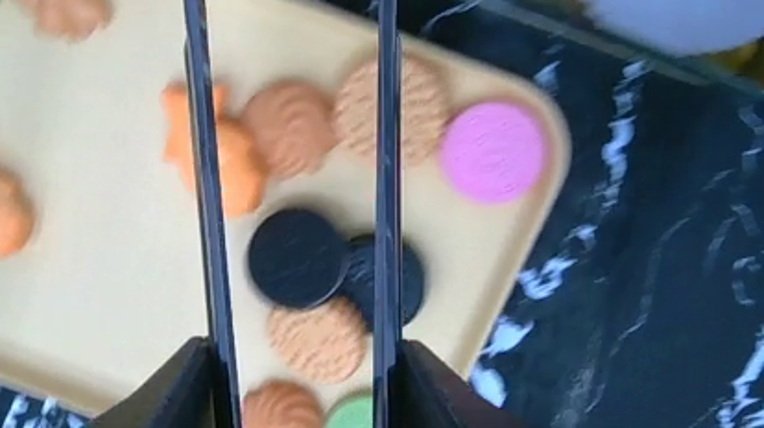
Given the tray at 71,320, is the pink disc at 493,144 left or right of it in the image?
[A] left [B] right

B

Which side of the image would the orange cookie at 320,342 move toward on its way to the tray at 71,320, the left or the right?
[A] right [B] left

B

